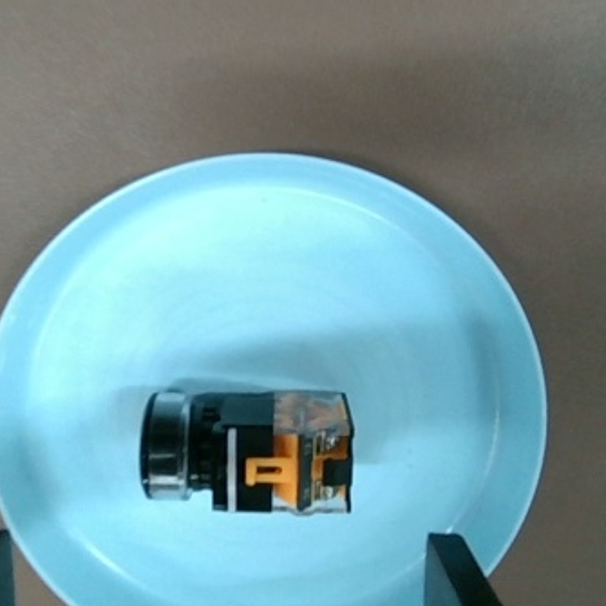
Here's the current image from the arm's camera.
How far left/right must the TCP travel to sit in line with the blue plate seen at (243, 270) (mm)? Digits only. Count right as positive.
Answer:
+4
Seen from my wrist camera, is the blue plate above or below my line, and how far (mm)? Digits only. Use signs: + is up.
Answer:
+68
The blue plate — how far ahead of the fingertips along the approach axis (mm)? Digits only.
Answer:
71
